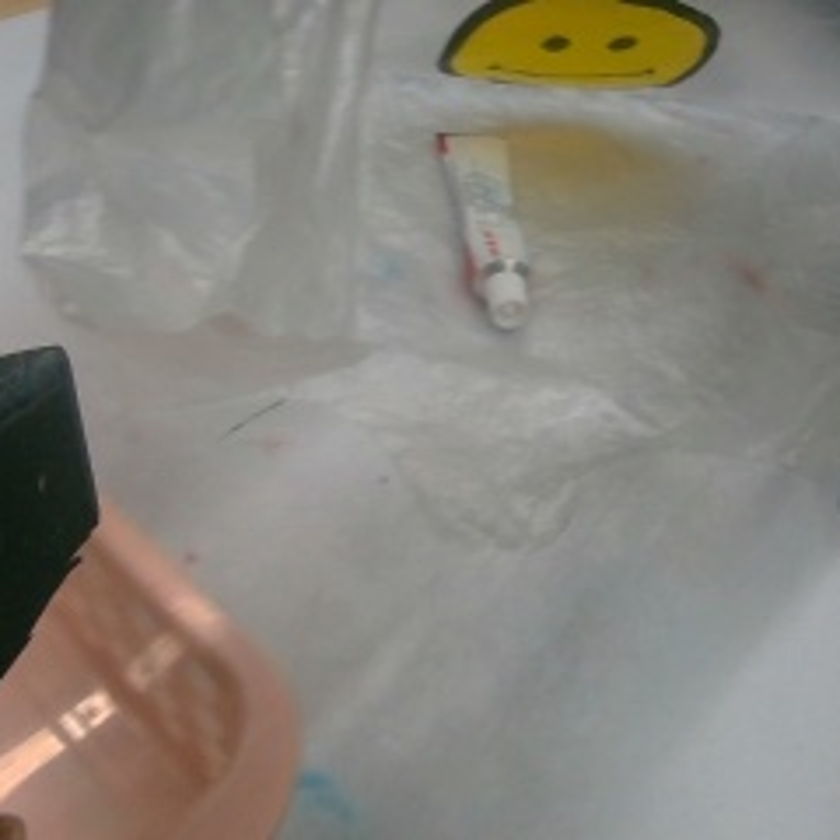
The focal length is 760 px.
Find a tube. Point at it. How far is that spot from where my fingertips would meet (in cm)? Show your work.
Where the fingertips would meet: at (464, 387), depth ≈ 10.8 cm
Tube: at (484, 225), depth ≈ 29.7 cm
Forward = object depth - fingertip depth = 29.7 - 10.8 = 18.9 cm
Right of the fingertips ≈ 1.6 cm
Down from the fingertips ≈ -7.2 cm
Total distance = √(forward² + right² + down²) = √(18.9² + 1.6² + (-7.2)²) = 20.3 cm
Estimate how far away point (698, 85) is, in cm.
40.8
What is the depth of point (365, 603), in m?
0.21
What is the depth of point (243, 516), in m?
0.22
